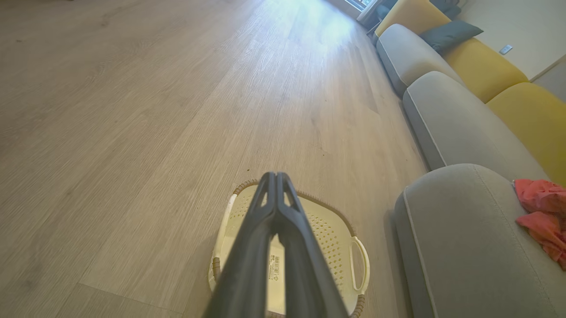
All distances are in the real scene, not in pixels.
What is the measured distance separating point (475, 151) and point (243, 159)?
44.50 inches

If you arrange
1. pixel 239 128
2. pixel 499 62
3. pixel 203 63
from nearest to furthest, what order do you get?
pixel 239 128
pixel 203 63
pixel 499 62

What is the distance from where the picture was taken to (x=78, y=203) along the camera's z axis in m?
0.42

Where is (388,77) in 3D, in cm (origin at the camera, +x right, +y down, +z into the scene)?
(106.0, -73.8, 211.3)

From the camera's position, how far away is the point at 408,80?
1799mm

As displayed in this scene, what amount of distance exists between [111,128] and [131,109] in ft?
0.28

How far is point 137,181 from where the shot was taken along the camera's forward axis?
493 mm

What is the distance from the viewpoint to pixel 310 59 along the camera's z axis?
4.745 ft

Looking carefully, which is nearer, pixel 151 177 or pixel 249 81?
pixel 151 177

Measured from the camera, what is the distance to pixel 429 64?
170.7 cm

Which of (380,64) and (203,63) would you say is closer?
(203,63)

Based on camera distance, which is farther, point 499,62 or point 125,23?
point 499,62

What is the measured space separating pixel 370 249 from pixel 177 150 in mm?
662

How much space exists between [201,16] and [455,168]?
4.280ft

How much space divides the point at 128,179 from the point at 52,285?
225 mm

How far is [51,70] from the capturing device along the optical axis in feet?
1.81

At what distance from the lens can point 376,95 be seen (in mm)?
1638

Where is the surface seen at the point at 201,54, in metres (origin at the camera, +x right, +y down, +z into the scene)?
(-0.335, -0.415, 0.908)

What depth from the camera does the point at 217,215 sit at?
53.2cm

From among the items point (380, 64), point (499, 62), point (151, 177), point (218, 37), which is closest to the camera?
point (151, 177)

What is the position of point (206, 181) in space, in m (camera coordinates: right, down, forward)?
(-0.197, 0.079, 0.573)

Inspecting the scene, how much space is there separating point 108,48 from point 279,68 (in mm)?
740

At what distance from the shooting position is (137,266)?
402 mm
